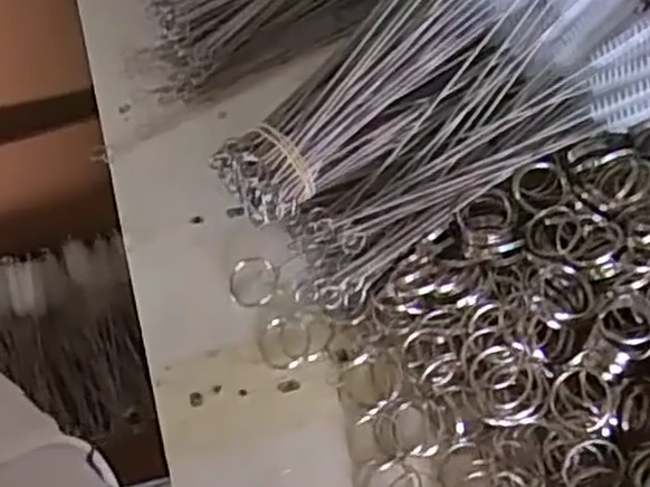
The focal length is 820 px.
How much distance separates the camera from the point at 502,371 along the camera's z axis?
34.0 centimetres

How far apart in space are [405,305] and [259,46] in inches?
7.24

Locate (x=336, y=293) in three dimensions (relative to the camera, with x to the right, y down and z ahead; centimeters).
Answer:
(0.5, 2.3, 37.6)

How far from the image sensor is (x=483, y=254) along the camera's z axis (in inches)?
14.07

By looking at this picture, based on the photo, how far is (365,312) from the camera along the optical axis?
36.9 centimetres

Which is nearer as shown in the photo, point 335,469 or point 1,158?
point 335,469

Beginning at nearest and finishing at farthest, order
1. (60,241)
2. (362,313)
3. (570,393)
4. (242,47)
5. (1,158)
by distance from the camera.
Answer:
(570,393)
(362,313)
(242,47)
(1,158)
(60,241)

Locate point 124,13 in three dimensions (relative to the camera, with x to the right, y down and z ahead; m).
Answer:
(-0.113, -0.129, 0.462)

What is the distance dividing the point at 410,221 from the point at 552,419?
106mm

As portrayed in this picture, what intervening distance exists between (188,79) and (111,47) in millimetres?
53

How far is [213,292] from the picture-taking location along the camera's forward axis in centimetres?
39.1

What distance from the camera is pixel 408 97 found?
0.395 m

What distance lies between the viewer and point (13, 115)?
0.832 metres

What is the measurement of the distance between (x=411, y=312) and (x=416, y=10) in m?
0.147

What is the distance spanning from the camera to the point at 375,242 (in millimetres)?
377

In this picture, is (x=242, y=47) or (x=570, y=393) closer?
(x=570, y=393)

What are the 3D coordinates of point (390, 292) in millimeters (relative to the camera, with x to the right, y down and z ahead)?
(29, 22, 366)

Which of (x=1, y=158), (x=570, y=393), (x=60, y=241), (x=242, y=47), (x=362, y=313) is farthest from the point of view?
(x=60, y=241)

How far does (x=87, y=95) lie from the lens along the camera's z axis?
31.99 inches

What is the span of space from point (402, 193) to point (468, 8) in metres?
0.097

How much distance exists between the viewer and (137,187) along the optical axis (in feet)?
1.384

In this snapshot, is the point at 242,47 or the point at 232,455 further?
the point at 242,47

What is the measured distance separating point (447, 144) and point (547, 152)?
0.046 m
